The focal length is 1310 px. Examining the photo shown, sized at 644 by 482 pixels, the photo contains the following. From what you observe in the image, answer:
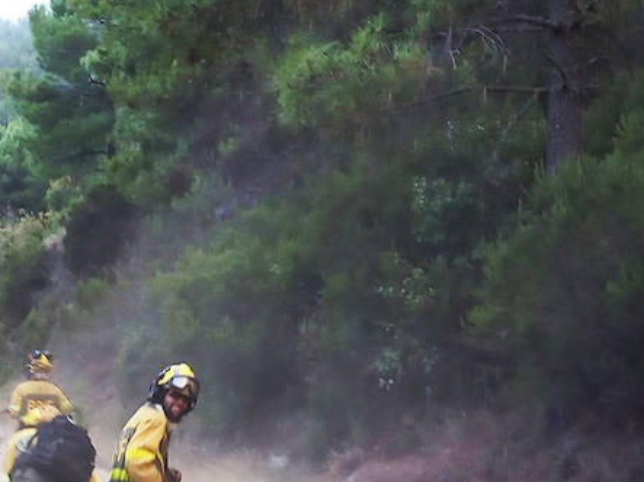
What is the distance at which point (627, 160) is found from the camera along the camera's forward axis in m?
12.8

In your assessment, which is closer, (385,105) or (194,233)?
(385,105)

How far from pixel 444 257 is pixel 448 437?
2.18m

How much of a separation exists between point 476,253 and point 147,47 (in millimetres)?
4604

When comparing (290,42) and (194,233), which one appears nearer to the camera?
(290,42)

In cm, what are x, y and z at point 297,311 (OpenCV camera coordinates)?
(-38, 103, 1912)

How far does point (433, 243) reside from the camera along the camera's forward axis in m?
16.6

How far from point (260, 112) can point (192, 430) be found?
6.00 metres

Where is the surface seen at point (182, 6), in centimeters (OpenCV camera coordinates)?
(-159, -265, 1477)

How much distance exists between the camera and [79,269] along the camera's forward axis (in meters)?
33.0

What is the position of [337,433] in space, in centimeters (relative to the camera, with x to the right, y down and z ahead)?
(19, 258, 1763)

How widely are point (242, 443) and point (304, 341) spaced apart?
6.43 ft

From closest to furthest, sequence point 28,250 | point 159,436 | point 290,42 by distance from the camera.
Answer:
1. point 159,436
2. point 290,42
3. point 28,250

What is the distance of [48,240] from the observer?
3808 cm

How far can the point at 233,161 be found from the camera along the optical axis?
967 inches

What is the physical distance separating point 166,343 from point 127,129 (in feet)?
29.7

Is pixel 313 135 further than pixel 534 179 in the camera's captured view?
Yes

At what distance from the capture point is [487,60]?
17.1 meters

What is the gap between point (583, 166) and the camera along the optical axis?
1338 cm

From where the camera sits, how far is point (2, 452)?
63.4 ft

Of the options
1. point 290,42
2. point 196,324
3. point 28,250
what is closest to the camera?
point 290,42

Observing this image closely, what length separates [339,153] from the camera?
2005 cm

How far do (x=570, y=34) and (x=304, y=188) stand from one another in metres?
6.30
